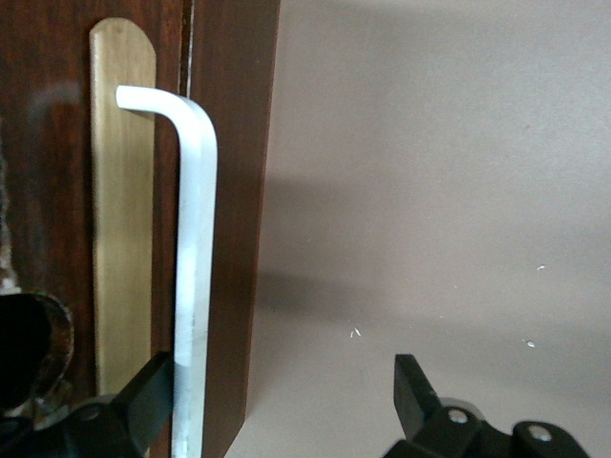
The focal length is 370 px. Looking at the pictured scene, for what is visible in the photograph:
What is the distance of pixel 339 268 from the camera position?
275 millimetres

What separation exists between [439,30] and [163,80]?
17.7cm

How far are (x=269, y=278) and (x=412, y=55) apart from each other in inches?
7.35

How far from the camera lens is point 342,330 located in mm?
284

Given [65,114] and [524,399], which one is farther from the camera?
[524,399]

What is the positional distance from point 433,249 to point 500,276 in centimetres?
4.7

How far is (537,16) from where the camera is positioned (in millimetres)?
217

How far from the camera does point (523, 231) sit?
0.240m

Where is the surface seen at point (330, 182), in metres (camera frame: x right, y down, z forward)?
(0.016, -0.036, 0.265)

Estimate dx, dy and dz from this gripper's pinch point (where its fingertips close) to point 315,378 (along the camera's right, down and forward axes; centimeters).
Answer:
(1.6, 5.5, 13.3)

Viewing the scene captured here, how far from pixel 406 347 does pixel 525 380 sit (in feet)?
0.272

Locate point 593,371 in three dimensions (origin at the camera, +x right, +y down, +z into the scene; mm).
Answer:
(190, 92, 244)

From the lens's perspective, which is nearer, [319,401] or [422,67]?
[422,67]

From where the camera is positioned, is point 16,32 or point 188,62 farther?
point 188,62

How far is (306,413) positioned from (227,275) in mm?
150

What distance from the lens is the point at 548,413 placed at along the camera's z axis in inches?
10.09

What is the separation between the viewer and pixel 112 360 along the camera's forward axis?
0.139 metres

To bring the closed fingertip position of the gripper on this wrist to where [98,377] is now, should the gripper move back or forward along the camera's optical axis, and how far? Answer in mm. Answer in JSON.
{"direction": "back", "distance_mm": 29}

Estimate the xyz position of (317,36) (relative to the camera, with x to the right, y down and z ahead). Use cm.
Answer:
(0.6, -13.3, 24.9)

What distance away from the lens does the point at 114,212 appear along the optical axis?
128 mm

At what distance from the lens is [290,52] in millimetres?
256

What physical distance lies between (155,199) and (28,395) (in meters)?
0.077

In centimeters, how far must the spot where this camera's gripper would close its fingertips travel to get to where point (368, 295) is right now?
12.3

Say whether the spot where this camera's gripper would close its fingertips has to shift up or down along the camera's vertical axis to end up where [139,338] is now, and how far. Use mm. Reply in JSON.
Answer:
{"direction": "up", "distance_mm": 18}

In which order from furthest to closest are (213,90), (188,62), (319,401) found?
1. (319,401)
2. (213,90)
3. (188,62)

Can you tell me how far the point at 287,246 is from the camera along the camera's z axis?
0.282 metres

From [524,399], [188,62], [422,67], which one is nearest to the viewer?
[188,62]
